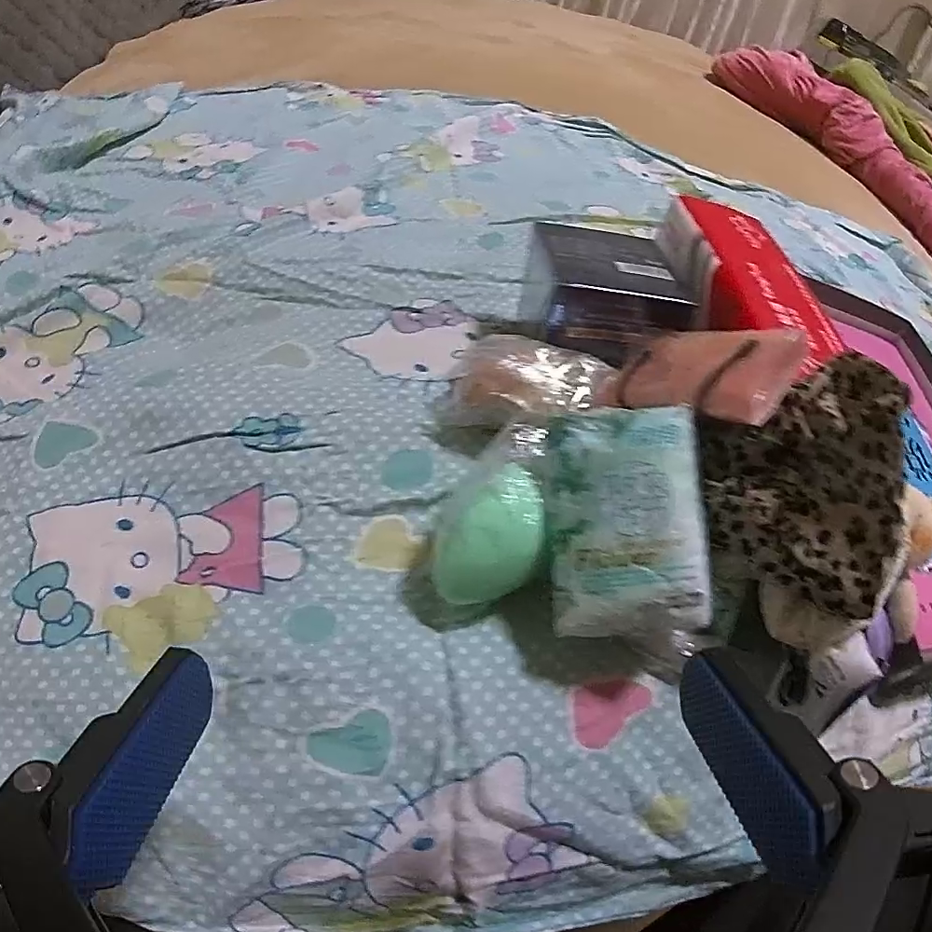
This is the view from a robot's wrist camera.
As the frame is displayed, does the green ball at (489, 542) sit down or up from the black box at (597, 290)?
down
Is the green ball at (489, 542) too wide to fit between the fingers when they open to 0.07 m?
no
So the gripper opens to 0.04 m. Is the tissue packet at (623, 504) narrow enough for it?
no
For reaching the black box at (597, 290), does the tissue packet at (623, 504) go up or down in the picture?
up
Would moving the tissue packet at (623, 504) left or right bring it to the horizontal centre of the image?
left
